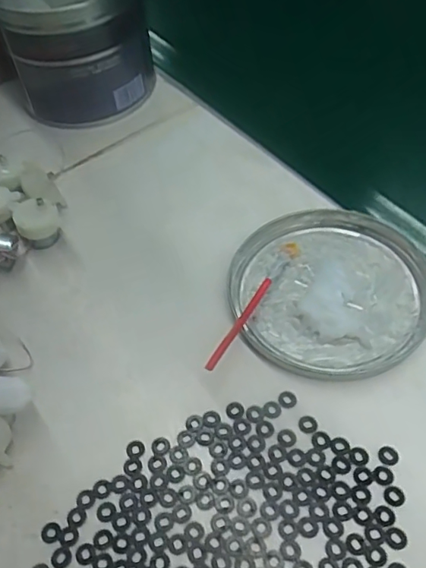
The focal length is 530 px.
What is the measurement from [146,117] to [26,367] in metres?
0.269

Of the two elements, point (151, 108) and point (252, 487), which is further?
point (151, 108)

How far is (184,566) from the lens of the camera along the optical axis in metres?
0.258

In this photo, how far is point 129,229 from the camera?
39.9 cm

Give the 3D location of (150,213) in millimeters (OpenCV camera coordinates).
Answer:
(-48, -53, 403)

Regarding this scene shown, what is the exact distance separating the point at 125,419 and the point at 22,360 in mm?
80

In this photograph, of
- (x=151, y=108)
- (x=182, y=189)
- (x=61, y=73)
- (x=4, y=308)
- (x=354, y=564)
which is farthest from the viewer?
(x=151, y=108)

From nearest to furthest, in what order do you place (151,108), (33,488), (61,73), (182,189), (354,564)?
(354,564)
(33,488)
(182,189)
(61,73)
(151,108)

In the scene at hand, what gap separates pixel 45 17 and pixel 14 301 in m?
0.227

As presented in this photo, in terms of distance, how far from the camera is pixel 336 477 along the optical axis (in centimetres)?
28.4

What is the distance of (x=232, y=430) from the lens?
302 millimetres

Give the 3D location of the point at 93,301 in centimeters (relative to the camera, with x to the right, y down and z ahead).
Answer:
(-8.4, 1.3, 36.7)

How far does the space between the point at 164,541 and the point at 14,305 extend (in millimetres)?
191

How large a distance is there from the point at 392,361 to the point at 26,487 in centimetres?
22.8

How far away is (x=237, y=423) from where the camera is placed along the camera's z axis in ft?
0.997

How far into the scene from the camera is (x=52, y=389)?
32.2 centimetres

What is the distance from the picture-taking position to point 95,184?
1.421 ft

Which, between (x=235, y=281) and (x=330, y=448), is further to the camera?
(x=235, y=281)

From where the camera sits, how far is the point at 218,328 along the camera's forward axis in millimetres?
348

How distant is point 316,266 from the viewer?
1.221 feet

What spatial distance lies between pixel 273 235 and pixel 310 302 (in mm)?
66

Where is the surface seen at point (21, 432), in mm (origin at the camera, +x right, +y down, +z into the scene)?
(-114, 89, 305)

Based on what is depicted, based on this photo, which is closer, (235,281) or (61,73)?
(235,281)
